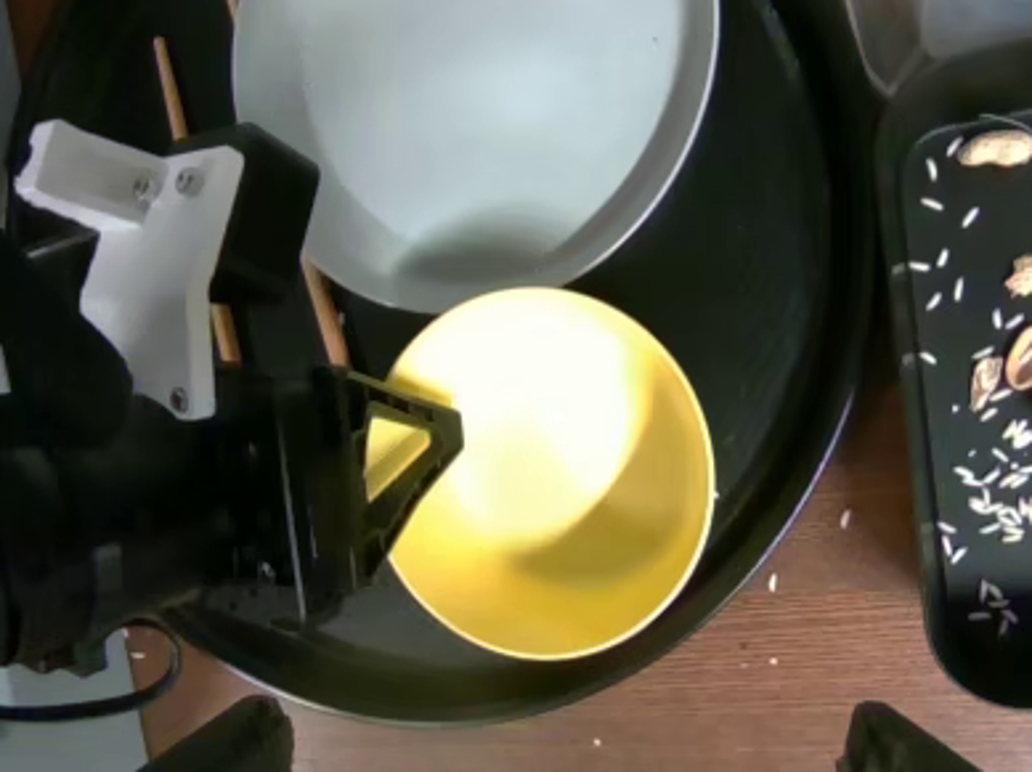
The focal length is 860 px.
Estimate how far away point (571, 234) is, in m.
0.32
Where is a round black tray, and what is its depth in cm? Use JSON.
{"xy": [741, 274], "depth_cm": 29.8}
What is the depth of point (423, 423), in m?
0.28
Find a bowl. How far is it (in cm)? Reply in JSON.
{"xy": [547, 550], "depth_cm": 32.4}
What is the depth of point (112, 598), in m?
0.20
